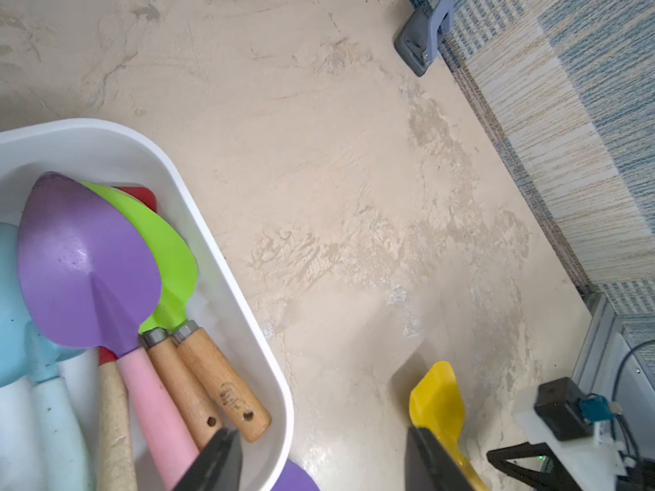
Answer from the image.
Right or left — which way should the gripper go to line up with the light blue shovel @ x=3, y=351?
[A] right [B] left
B
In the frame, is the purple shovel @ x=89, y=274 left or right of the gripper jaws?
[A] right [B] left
B
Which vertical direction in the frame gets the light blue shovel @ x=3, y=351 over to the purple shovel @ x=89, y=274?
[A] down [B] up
B
